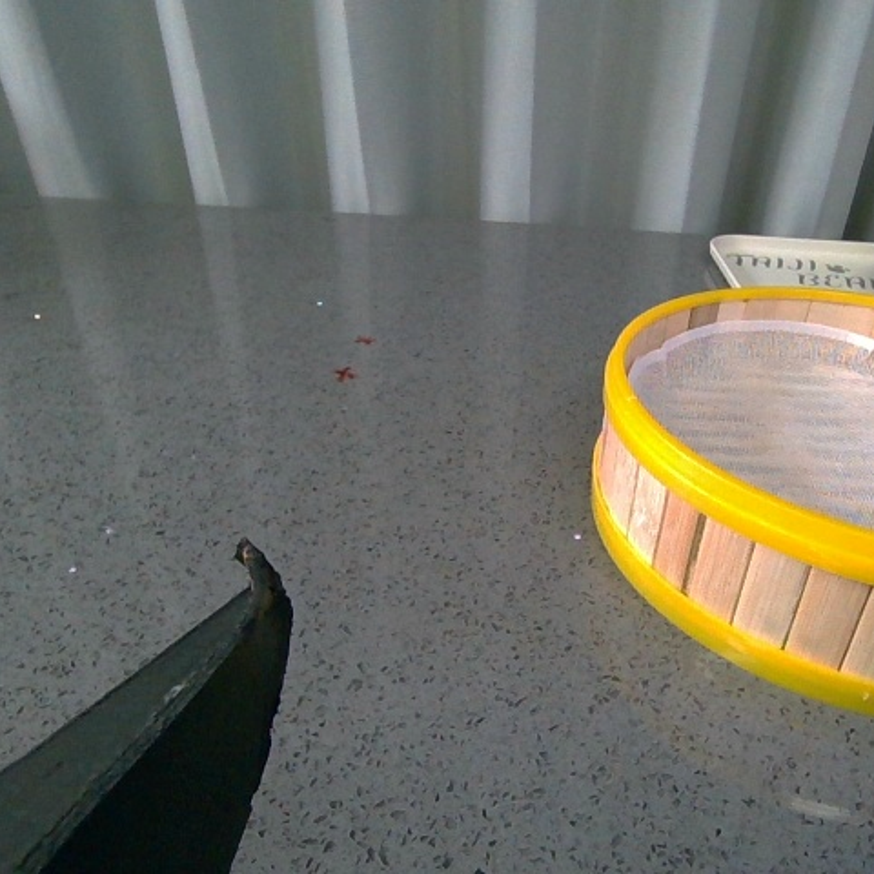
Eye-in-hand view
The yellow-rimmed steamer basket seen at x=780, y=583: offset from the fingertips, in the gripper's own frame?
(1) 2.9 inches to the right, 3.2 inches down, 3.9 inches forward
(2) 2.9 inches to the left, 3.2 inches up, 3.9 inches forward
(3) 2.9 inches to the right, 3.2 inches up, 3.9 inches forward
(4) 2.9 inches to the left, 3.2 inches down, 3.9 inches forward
(1)
